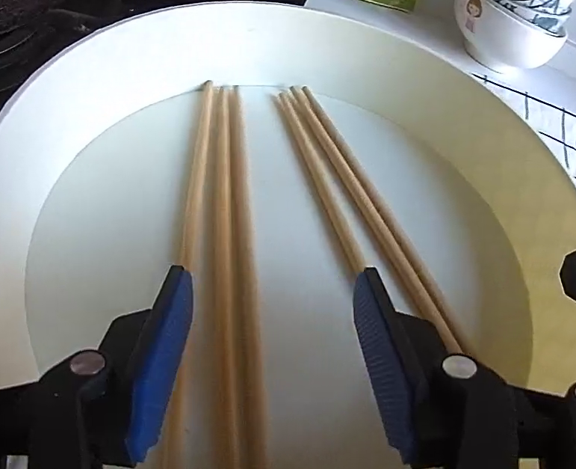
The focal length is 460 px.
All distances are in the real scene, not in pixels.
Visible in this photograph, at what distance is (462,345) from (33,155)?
0.22 meters

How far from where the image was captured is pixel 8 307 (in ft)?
0.49

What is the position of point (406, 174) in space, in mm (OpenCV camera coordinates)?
(73, -35, 273)

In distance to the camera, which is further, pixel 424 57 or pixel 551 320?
pixel 424 57

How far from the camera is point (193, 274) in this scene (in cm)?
19.7

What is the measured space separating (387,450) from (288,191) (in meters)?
0.14

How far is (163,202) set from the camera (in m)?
0.22

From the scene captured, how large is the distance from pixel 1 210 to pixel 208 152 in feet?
0.38

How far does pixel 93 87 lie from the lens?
210 millimetres

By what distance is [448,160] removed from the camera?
289mm

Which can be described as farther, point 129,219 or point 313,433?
point 129,219

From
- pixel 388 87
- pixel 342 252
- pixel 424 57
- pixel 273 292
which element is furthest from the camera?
pixel 388 87

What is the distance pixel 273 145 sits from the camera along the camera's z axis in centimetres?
25.9

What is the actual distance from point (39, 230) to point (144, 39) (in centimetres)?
11.5

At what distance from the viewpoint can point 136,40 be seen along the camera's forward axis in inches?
8.58

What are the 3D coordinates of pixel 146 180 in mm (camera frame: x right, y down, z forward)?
(-72, -26, 224)

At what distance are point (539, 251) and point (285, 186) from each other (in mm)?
152

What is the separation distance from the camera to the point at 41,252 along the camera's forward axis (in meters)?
0.19

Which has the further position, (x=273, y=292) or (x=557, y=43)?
(x=557, y=43)

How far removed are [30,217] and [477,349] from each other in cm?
22.3

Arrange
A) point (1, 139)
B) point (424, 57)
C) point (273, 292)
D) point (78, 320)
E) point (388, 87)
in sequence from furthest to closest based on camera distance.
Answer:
point (388, 87) > point (424, 57) > point (273, 292) > point (78, 320) > point (1, 139)

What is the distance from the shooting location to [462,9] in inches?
16.28

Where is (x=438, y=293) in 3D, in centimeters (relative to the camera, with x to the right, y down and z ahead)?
(7.5, 3.1, 22.1)
